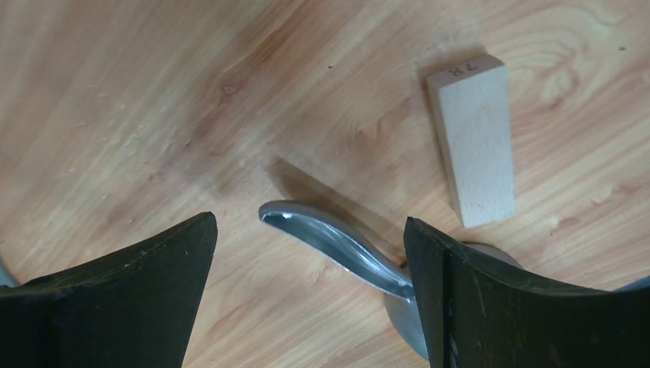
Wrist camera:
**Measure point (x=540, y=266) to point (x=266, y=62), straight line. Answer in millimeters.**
196 millimeters

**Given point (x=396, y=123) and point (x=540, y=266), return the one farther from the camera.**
Point (x=540, y=266)

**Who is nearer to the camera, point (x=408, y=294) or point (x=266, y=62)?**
Point (x=266, y=62)

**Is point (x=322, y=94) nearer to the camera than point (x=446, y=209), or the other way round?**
Point (x=322, y=94)

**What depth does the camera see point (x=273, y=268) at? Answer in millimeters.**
190 millimeters

